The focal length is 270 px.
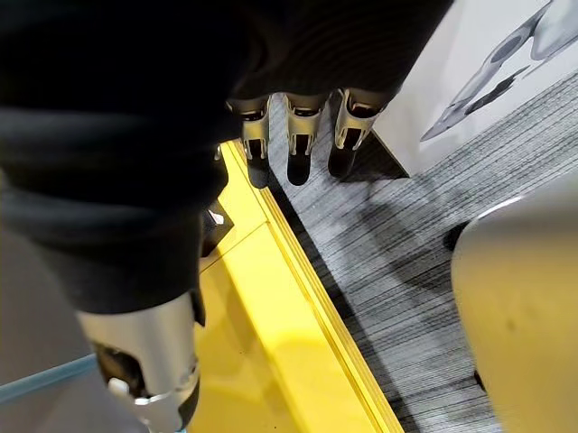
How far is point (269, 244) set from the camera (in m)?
0.465

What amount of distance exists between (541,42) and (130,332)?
40.5cm

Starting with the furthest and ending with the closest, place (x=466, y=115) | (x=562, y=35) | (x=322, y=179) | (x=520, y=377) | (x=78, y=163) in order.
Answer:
(x=322, y=179), (x=466, y=115), (x=562, y=35), (x=520, y=377), (x=78, y=163)

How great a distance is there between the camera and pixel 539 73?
34.2 cm

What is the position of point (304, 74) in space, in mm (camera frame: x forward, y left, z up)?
(67, -6, 38)

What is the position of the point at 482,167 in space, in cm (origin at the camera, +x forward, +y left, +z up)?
(47.0, -34.7, 10.3)

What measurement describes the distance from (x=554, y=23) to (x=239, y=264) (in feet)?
1.602

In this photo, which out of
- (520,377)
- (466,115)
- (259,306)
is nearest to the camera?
(520,377)

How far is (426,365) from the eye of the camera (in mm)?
524

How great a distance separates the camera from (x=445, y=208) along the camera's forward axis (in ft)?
1.638

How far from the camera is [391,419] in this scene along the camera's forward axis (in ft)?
1.302

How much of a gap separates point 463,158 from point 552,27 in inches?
10.13

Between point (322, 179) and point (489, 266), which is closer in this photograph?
point (489, 266)

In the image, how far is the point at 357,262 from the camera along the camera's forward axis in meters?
0.583

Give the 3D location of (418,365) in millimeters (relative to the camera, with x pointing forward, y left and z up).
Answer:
(531, -266, -272)

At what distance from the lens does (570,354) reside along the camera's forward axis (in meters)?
0.103

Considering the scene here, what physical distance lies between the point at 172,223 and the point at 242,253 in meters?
0.443

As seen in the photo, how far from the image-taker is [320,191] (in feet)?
2.037

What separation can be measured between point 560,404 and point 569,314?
0.128 feet

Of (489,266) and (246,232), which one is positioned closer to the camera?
(489,266)

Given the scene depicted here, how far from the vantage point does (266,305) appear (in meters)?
0.467

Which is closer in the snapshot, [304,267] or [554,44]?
[554,44]

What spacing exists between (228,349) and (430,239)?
1.409 feet
